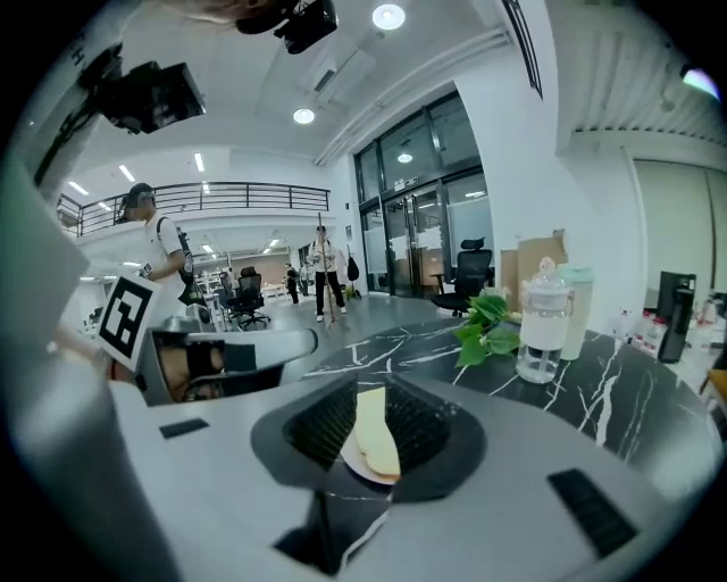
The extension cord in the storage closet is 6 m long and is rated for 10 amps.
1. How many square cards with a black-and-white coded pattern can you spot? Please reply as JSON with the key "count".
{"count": 1}
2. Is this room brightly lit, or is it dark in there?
Brightly lit
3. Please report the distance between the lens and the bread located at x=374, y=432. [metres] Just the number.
0.19
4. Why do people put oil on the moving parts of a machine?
Oil reduces friction and wear between the parts as they move.
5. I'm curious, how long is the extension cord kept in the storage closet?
6 m
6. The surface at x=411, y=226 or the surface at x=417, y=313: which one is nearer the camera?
surface at x=417, y=313
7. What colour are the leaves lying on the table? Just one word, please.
Green
